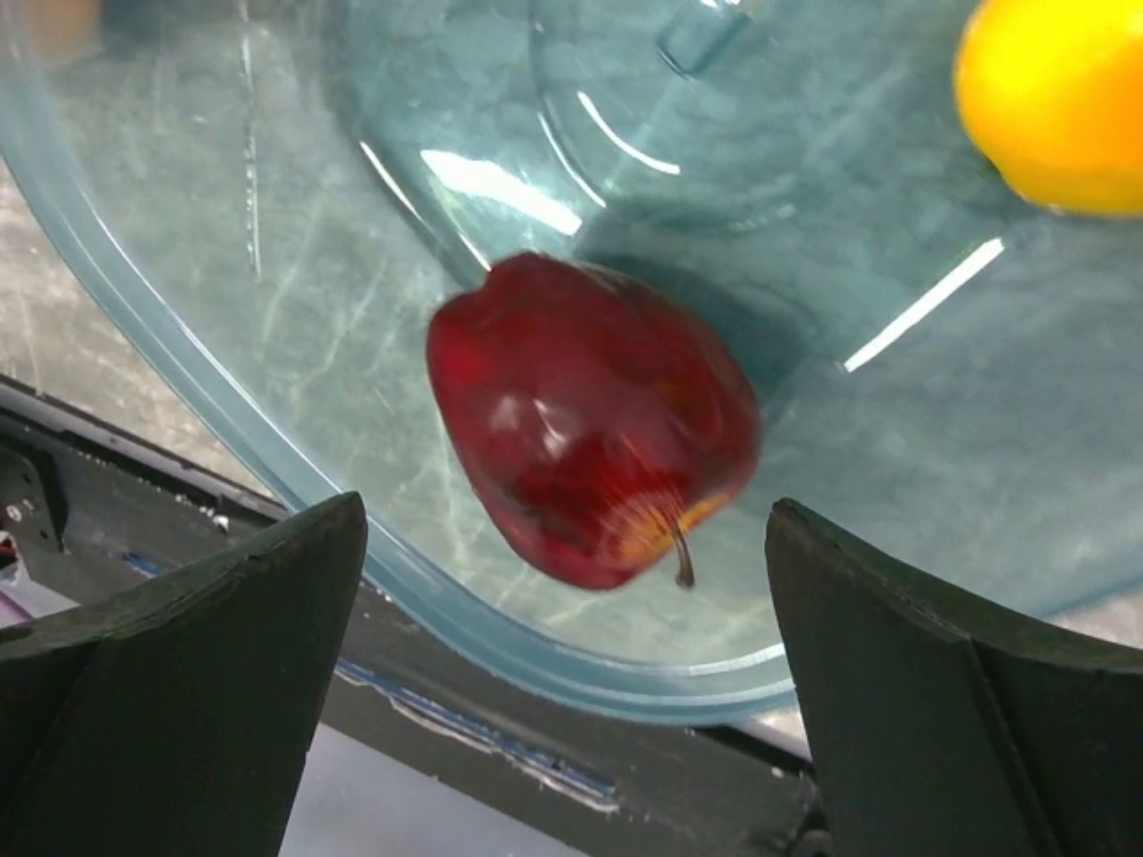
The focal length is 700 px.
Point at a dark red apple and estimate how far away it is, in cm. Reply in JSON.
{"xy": [590, 438], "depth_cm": 15.6}
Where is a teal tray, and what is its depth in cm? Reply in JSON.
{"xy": [181, 268], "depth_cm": 27.7}
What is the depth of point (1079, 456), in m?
0.19
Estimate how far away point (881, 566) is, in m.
0.10
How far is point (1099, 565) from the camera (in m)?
0.20
